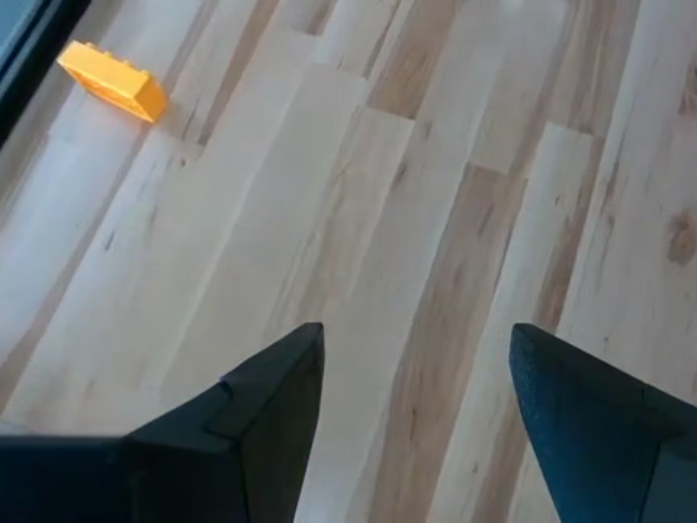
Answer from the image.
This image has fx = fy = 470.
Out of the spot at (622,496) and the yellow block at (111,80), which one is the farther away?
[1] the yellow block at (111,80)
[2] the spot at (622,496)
1

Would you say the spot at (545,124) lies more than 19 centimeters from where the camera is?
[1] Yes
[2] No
1

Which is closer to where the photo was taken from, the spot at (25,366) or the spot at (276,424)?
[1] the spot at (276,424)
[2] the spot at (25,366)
1

